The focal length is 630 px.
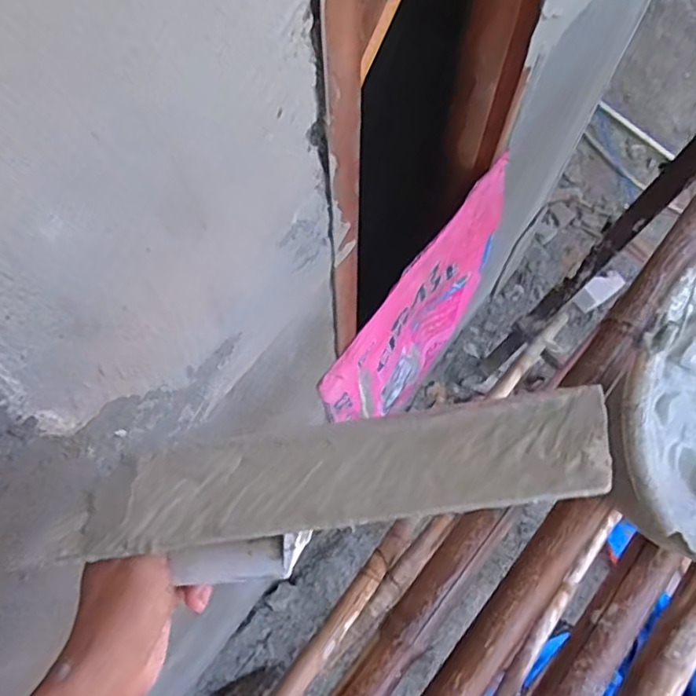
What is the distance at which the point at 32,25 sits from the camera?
0.248m

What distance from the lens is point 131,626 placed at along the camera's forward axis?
325mm

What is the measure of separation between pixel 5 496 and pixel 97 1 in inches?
13.03

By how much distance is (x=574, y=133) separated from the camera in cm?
168.8

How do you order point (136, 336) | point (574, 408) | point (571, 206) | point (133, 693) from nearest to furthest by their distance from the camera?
1. point (574, 408)
2. point (133, 693)
3. point (136, 336)
4. point (571, 206)

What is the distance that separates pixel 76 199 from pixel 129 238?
0.056m

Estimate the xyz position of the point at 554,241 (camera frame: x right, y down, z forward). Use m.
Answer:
(0.849, -0.438, 2.589)

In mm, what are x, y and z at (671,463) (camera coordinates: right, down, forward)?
(251, 89, 487)

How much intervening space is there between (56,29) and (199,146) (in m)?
0.129

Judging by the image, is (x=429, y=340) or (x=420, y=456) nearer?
(x=420, y=456)

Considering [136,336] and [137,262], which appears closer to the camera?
[137,262]

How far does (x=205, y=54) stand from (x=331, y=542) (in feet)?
6.412

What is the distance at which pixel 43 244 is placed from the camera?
32.5cm

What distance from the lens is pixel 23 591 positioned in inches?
21.74

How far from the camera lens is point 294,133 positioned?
470 mm

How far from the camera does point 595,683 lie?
55.3cm

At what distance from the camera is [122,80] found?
0.303 metres

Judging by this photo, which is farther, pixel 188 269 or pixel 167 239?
pixel 188 269

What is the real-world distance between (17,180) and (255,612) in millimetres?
1995

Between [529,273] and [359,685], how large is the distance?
2129 millimetres

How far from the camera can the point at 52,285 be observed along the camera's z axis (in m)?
0.349

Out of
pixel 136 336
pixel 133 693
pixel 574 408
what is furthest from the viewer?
pixel 136 336

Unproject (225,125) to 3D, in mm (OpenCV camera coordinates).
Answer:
(-77, -139, 391)
